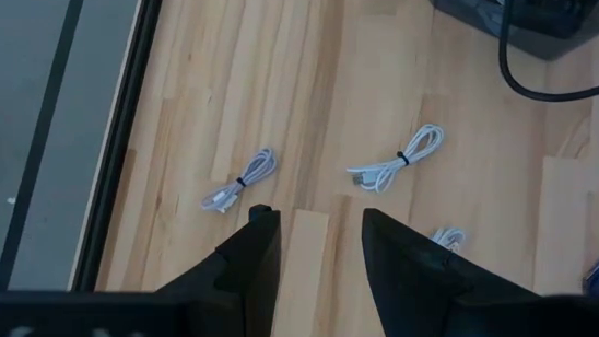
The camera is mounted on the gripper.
pixel (x=53, y=21) depth estimate = 170.5 cm
pixel (x=25, y=262) depth = 153.4 cm
estimated 3D distance, pixel (x=342, y=200) to pixel (x=443, y=2) = 28.4 cm
pixel (x=136, y=152) observed depth = 49.5 cm
camera-to-pixel (x=342, y=200) distance = 43.9 cm
